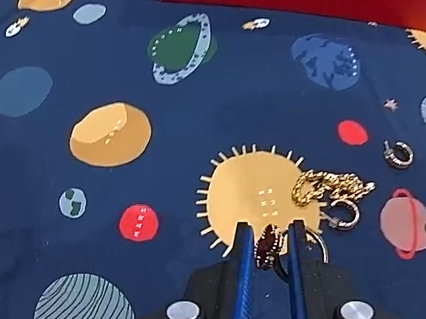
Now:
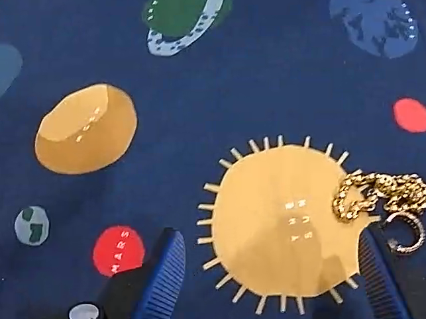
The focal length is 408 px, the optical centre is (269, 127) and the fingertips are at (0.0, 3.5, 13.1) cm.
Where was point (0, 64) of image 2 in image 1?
[32, 82]
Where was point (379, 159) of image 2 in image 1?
[325, 162]
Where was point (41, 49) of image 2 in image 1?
[67, 73]
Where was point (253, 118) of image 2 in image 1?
[234, 131]
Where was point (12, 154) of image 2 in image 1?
[50, 151]
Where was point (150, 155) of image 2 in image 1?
[160, 154]
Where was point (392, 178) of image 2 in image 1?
[336, 176]
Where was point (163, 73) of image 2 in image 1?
[167, 96]
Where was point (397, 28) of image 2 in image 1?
[343, 67]
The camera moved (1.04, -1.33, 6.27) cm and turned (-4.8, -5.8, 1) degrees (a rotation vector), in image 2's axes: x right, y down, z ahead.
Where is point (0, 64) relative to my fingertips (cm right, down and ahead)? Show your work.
Match in image 1: (32, 82)
Lens distortion: too large to triangulate
Depth: about 17.0 cm
Right of the camera: about -13.5 cm
Down from the camera: about -3.2 cm
Offset = (right, down, depth) - fingertips = (-13.5, -3.2, 17.0) - (0.0, 3.5, 13.1) = (-13.5, -6.7, 3.9) cm
Between the fingers? no
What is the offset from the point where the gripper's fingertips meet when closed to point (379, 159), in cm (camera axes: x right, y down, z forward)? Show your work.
Match in image 1: (325, 162)
Lens distortion: small
Corrected for the turn = (325, 162) rotated by (4.8, 5.8, -1) degrees = (368, 127)
Shift in y = 127 - 159 = -32 px
Pixels from centre = 127 - 127 = 0 px
Depth = (focal length * move down - pixels from centre * move ahead) / shift = (408 * (-1.33) - 0 * 6.27) / (-32) = (-542.64 - 0) / (-32) = -542.64 / (-32) = 17.0 cm
Right of the camera = (x - centre x) * depth / focal length = (379 - 269) * 17.0 / 408 = 4.6 cm
Down from the camera = (y - centre y) * depth / focal length = (159 - 127) * 17.0 / 408 = 1.3 cm
Offset = (right, down, depth) - fingertips = (4.6, 1.3, 17.0) - (0.0, 3.5, 13.1) = (4.6, -2.2, 3.9) cm
Between the fingers? no
